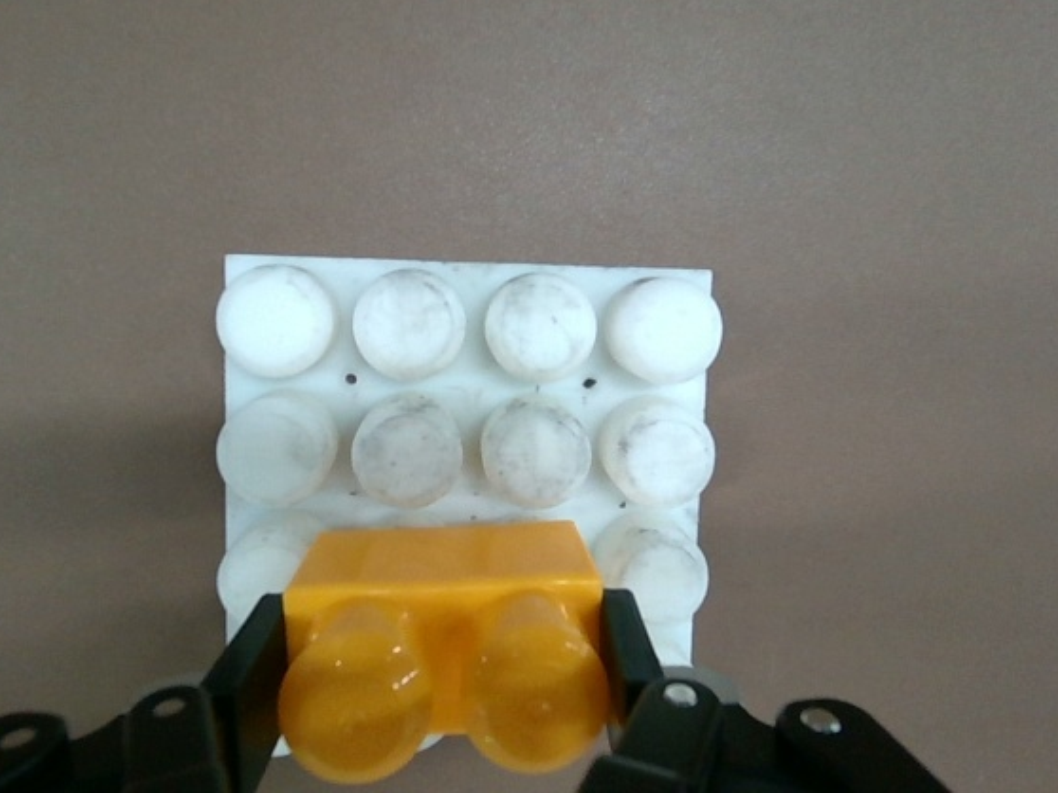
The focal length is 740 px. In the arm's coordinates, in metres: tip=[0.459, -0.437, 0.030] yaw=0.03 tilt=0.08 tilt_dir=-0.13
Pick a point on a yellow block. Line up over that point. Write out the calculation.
Yellow block: at (444, 649)
Where the gripper would land: (449, 623)
Offset right in the picture ≈ -0.001 m
Offset up in the picture ≈ 0.004 m
Picture right, in the arm's axes = (cos(yaw), sin(yaw)) = (cos(0.03), sin(0.03)) = (1.000, 0.030)
Picture up, in the arm's axes = (-sin(yaw), cos(yaw)) = (-0.030, 1.000)
Move = offset right × picture right + offset up × picture up = -0.001 × (1.000, 0.030) + 0.004 × (-0.030, 1.000) = (-0.001, 0.004) m
Goal = tip + move = (0.459, -0.437) + (-0.001, 0.004) = (0.458, -0.433) m
Length of the move = √((-0.001)² + 0.004²) = 0.004 m
Lined up before moving (within 0.02 m)? 0.004 < 0.02, so yes
